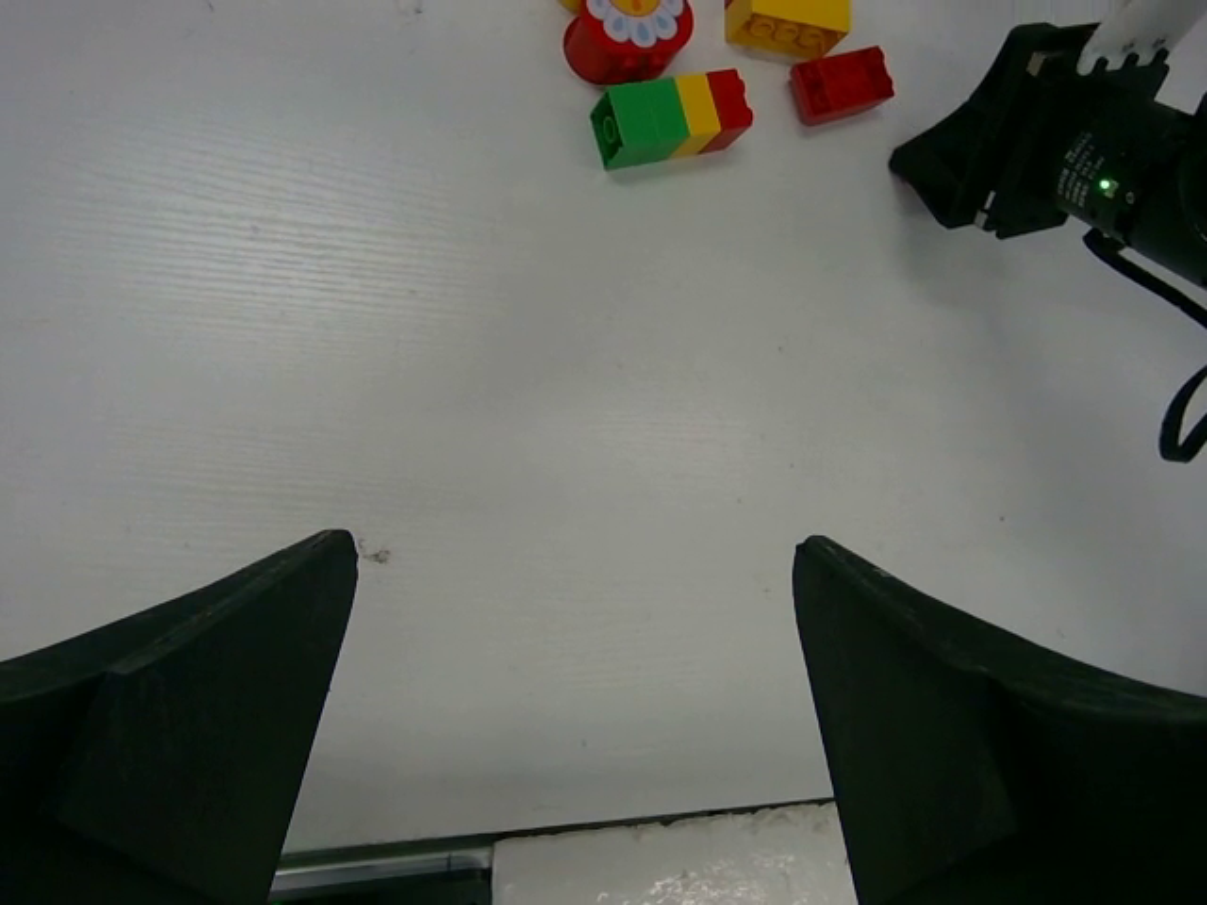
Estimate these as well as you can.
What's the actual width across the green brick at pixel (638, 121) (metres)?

About 0.045 m.

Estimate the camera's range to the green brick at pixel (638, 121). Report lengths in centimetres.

About 36.9 cm.

